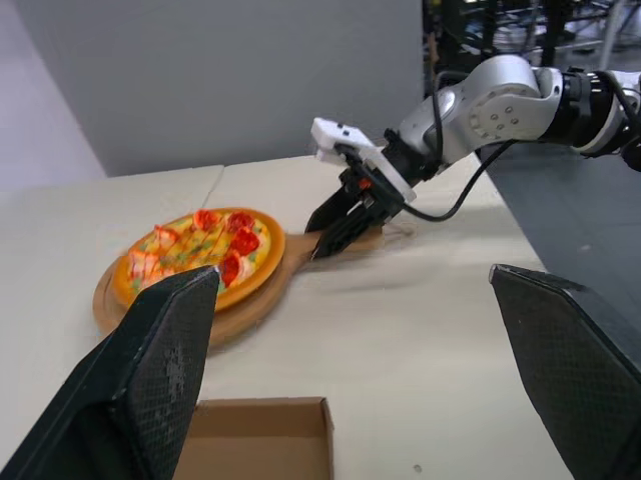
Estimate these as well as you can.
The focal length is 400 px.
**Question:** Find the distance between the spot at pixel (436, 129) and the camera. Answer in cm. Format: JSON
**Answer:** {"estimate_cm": 33.8}

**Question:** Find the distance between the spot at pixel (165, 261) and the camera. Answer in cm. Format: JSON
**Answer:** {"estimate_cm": 38.7}

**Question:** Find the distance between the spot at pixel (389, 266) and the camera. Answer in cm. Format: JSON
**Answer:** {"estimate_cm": 38.8}

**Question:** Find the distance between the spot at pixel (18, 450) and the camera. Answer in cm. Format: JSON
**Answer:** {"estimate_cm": 5.3}

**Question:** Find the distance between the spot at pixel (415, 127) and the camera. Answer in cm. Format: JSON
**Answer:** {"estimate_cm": 35.1}

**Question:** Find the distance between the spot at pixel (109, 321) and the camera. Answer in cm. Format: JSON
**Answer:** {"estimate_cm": 35.5}

